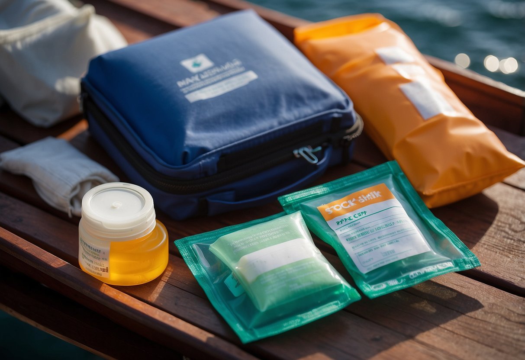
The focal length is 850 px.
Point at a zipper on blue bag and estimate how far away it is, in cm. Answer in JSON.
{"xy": [232, 165], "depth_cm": 70.6}
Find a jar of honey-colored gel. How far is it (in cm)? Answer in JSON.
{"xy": [121, 235], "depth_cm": 61.5}
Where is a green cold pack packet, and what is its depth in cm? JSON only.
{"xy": [381, 229], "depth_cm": 66.6}
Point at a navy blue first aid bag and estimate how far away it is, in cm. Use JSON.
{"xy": [217, 115], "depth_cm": 71.5}
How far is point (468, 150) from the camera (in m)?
0.721
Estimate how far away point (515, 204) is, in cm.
75.9
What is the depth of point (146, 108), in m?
0.722
